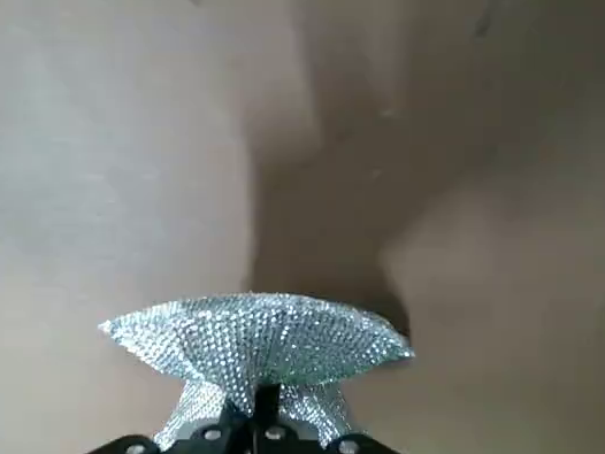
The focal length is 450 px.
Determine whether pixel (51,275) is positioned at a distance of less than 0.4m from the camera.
Yep.

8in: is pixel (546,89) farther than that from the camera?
Nope.

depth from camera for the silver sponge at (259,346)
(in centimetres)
I'd say 13.1cm.

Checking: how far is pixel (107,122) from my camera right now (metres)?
That's 0.148m.

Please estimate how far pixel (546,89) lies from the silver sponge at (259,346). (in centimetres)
Somewhere around 11.9cm.

